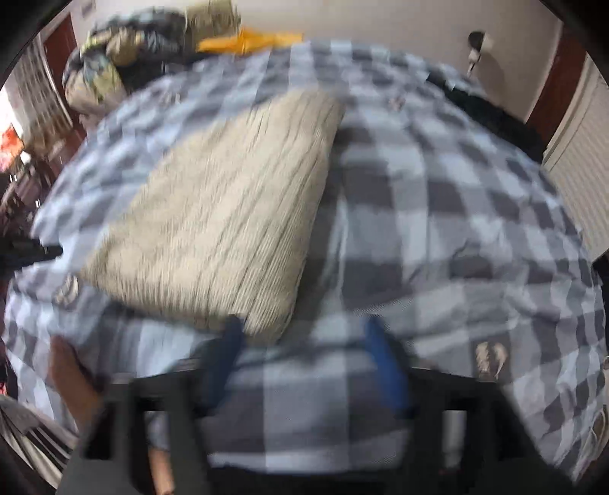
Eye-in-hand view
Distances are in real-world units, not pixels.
The distance separating point (x=292, y=176) and point (x=270, y=213) is roughly 4.2 centimeters.
The distance separating the folded cream cloth at pixel (x=217, y=229) and point (x=314, y=123) is roughly 15.5 centimeters.
The distance separating point (x=215, y=166) and point (x=229, y=245) is roughly 9.6 centimeters.
The distance separating point (x=230, y=289) and point (x=207, y=221) is roughly 6.0 centimeters.
Along the camera's viewing axis, the folded cream cloth at pixel (x=217, y=229) is 16.2 centimeters out.
The picture puts point (x=207, y=221) at a depth of 16.6 centimeters.
Between point (x=314, y=123) and point (x=270, y=213), the one closer to the camera is point (x=270, y=213).
